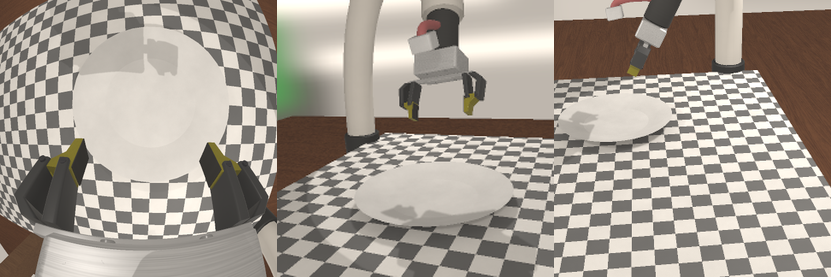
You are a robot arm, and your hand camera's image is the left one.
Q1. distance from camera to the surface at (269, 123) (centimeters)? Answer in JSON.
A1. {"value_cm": 19.5}

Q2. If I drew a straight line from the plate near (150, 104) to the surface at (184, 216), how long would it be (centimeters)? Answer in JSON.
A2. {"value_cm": 21.4}

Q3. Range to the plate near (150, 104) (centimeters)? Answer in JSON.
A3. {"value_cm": 21.0}

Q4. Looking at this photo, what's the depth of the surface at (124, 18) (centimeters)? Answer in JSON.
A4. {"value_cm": 19.1}

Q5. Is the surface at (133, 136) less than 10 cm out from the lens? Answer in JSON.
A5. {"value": false}

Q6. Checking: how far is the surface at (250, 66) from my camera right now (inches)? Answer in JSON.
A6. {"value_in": 7.2}

